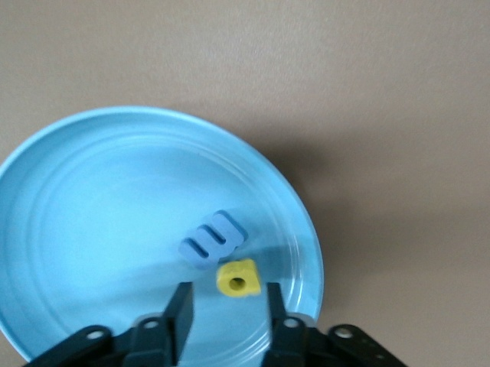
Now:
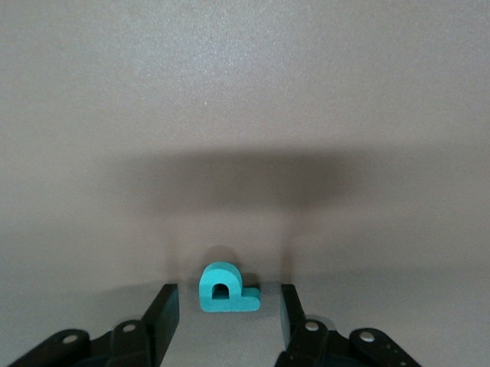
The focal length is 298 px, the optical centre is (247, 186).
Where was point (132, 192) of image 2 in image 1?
out of view
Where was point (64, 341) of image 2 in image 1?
on the gripper
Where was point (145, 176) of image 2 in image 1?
out of view
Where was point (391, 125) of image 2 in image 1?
out of view
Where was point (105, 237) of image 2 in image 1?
out of view
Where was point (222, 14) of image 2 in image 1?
out of view
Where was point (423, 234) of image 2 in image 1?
out of view
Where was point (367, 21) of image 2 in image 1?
out of view
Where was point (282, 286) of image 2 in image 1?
on the gripper
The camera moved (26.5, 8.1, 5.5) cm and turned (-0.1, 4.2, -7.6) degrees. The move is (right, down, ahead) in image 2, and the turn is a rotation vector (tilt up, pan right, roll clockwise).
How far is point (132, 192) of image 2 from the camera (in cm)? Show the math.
In image 1: out of view, so can't triangulate
Depth by eye ~ 14.4 cm
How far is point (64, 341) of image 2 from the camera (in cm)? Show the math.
In image 1: it moves with the camera, so can't triangulate
Depth by eye ~ 10.3 cm
